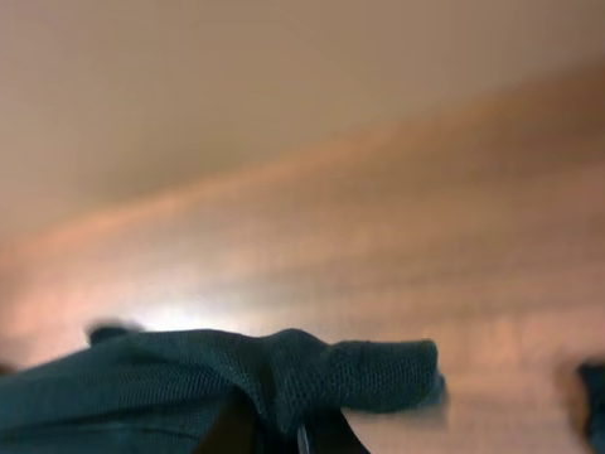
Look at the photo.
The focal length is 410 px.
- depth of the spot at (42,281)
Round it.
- 72 cm from the camera.
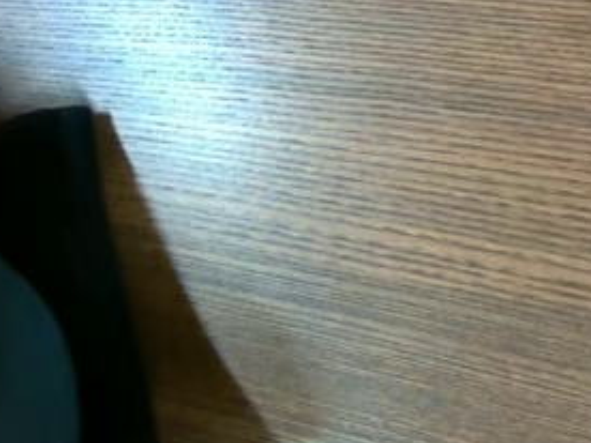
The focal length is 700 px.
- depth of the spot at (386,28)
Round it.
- 21 cm from the camera.
